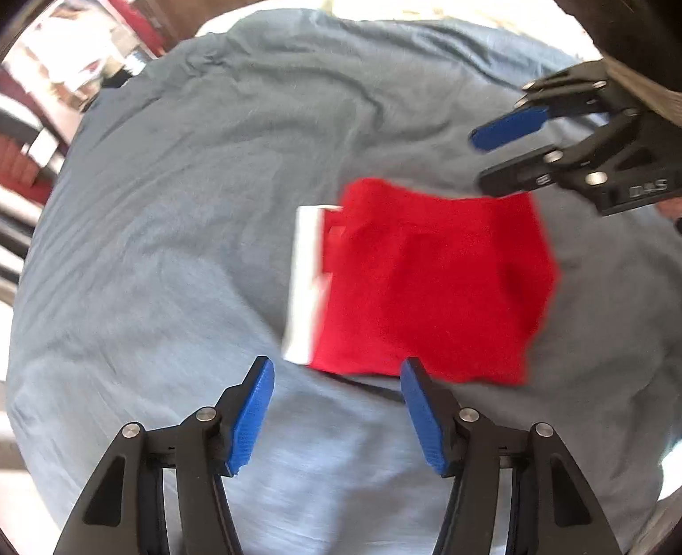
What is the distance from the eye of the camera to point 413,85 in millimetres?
274

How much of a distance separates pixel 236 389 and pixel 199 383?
0.548 ft

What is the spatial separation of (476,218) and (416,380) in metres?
0.155

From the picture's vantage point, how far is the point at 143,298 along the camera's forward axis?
25.9 centimetres

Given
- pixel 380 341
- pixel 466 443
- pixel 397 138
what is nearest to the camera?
pixel 466 443

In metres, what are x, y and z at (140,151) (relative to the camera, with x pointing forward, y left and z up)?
(0.378, 0.384, 0.251)

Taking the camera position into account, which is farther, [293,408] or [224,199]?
[224,199]

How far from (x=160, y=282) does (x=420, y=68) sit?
435mm

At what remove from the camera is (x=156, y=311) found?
0.248 m

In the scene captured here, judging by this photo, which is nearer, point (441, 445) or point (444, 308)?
point (441, 445)

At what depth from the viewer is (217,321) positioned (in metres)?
0.229

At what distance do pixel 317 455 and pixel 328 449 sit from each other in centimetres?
1.1

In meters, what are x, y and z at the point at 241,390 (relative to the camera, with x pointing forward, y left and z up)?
(0.087, 0.036, -0.040)

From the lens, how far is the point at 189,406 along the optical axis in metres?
0.208

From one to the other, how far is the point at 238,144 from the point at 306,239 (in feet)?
0.626

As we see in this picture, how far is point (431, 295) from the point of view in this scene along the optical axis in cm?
18.5

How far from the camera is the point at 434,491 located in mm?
152

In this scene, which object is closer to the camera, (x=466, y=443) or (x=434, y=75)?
(x=466, y=443)

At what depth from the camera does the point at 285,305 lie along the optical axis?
0.728 feet

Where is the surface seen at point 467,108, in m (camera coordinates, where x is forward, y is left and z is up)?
(0.253, -0.149, 0.203)

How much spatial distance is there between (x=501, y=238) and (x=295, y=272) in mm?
171

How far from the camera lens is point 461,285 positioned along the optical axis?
18.3 cm

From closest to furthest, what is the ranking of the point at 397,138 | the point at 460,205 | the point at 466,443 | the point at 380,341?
the point at 466,443, the point at 380,341, the point at 460,205, the point at 397,138
